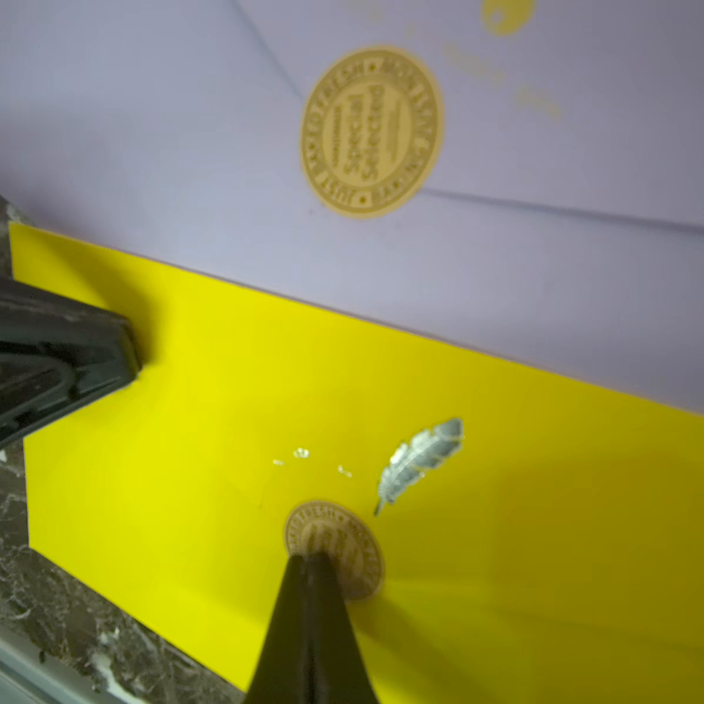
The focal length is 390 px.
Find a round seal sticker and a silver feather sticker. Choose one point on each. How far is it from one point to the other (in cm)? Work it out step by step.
Round seal sticker: at (371, 135), depth ≈ 6.9 cm
Silver feather sticker: at (437, 443), depth ≈ 7.5 cm
Difference in the image plane ≈ 5.3 cm
Depth difference = 7.5 - 6.9 = 0.6 cm
Straight-line distance = √(difference in the image plane² + depth difference²) = √(5.3² + 0.6²) = 5.3 cm
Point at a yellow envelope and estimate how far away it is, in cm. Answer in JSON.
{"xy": [633, 551], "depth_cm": 6.5}
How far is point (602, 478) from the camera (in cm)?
6.5
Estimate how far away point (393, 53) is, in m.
0.07
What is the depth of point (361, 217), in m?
0.07
